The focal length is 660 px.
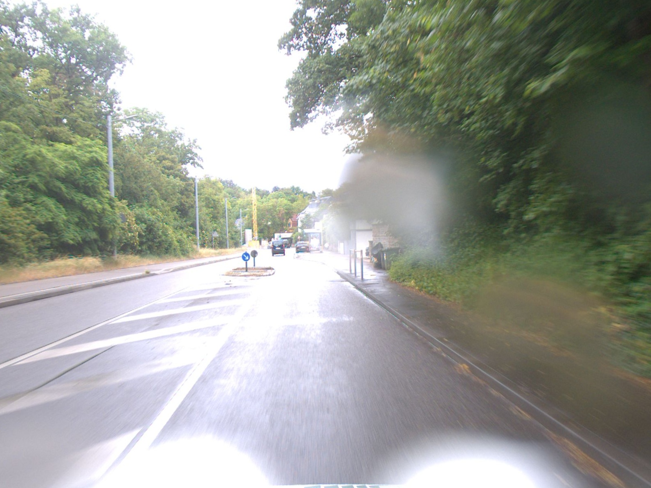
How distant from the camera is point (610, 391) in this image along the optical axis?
6.20 meters

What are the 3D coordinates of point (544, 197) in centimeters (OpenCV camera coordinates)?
(357, -73, 1077)

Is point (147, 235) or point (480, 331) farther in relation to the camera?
point (147, 235)

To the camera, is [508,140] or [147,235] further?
[147,235]

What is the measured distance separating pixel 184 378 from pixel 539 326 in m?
5.24

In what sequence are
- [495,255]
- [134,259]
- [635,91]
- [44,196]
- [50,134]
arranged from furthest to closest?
[50,134] > [134,259] > [44,196] > [495,255] > [635,91]

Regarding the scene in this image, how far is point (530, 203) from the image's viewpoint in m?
13.2

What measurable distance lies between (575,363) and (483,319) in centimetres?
408

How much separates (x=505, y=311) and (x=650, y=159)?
461cm

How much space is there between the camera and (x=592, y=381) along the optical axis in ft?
21.6

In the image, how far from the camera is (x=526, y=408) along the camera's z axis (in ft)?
20.2

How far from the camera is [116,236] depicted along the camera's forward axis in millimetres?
38351

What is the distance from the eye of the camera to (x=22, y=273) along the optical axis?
2440 centimetres

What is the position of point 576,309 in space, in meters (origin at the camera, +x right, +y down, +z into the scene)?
(3.56, 0.89, 9.39)

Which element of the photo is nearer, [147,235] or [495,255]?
[495,255]

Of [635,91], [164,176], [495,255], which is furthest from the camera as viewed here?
[164,176]

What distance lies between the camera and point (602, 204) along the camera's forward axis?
9.51 metres

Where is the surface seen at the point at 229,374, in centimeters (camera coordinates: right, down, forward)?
(-112, 145, 773)

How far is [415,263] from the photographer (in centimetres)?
2044

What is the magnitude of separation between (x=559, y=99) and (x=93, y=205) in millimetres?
28204

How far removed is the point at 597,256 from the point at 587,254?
57 cm

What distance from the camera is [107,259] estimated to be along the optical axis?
36.4 m

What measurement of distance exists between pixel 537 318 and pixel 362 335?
9.14 ft
